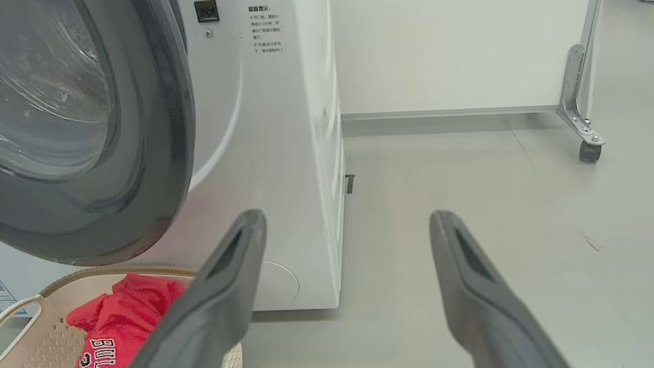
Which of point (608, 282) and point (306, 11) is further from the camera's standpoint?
point (608, 282)

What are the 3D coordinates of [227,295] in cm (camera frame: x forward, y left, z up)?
(8.1, 2.0, -2.2)

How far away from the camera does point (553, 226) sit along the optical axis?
0.78 m

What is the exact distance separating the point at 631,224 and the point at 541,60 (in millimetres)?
449

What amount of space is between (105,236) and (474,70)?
90.1cm

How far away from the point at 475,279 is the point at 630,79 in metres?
1.67

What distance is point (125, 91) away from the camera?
0.34 m

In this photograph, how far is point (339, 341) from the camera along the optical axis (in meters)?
0.60

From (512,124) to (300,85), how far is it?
91.1 centimetres

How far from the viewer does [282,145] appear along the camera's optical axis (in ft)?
1.55

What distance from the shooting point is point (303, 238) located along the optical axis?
54.6 centimetres

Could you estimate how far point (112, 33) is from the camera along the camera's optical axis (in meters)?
0.32

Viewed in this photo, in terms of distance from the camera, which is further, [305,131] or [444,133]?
[444,133]

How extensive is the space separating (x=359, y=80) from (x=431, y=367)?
733 millimetres

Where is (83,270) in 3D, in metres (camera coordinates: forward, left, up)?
(0.561, 0.332, -0.118)

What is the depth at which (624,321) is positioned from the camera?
58.4cm

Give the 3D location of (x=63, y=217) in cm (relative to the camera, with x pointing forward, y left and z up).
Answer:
(47.1, 29.8, -3.8)

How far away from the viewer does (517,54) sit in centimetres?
101.1

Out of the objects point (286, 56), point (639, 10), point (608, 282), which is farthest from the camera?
point (639, 10)

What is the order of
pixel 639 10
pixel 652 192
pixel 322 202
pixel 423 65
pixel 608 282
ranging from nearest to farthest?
pixel 322 202 < pixel 608 282 < pixel 652 192 < pixel 423 65 < pixel 639 10

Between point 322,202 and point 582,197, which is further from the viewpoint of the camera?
point 582,197

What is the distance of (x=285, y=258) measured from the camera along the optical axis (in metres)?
0.56

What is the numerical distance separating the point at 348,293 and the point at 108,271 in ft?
1.18
